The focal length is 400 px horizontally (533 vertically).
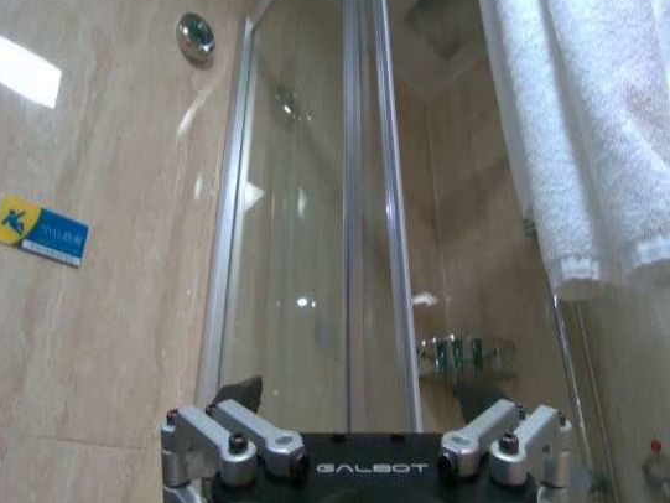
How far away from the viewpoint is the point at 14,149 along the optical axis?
0.680 meters

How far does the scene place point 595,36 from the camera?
35.7 centimetres

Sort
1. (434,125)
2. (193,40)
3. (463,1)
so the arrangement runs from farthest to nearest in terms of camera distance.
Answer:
(434,125) > (463,1) > (193,40)

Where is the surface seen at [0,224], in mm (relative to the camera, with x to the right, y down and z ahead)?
(-528, -31, 640)

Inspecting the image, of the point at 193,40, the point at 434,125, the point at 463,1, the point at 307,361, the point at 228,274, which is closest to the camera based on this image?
the point at 307,361

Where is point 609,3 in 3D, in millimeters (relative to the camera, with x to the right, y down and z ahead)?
(251, -170, 368)

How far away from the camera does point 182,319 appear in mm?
797

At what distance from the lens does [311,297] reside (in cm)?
62.8

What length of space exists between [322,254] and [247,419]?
1.601 ft

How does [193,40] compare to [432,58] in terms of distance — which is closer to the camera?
[193,40]

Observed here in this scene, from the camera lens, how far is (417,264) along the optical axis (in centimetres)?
139.8

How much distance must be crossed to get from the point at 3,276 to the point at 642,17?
849 millimetres

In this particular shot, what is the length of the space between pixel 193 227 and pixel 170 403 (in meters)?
0.277

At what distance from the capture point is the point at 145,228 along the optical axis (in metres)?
0.795

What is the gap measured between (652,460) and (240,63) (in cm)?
121.0

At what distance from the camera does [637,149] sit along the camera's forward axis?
0.304 meters

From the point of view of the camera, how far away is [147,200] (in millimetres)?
814

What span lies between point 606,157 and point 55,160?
818 mm

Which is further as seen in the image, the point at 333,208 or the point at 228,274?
the point at 228,274

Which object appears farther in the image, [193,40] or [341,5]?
[193,40]

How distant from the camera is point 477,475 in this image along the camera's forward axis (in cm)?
12.2

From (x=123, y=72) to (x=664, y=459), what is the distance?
1.329 metres

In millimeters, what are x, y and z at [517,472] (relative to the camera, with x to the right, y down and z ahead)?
(53, 48, 117)
